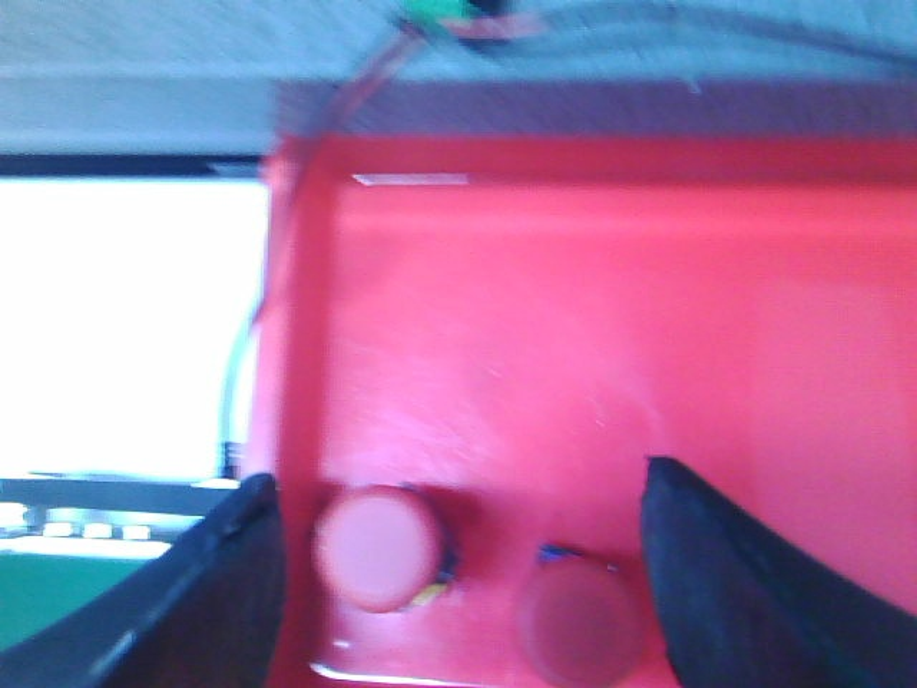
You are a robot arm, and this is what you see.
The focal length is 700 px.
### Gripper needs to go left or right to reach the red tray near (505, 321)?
right

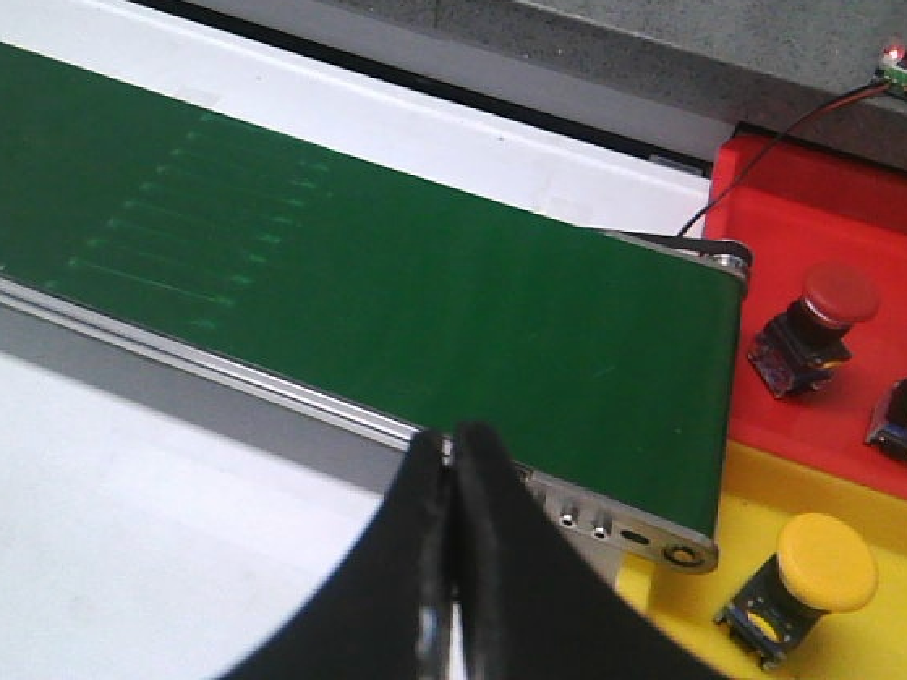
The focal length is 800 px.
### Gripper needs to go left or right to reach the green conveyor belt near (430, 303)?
left

